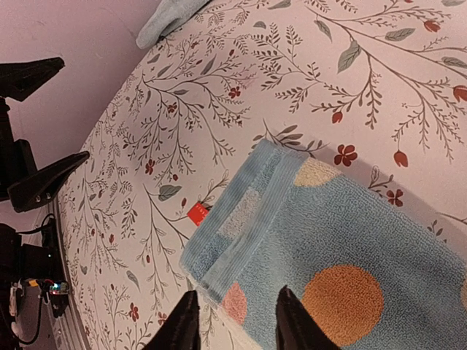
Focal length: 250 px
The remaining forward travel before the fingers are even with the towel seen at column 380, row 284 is 10 mm.
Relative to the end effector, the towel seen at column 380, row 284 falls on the right.
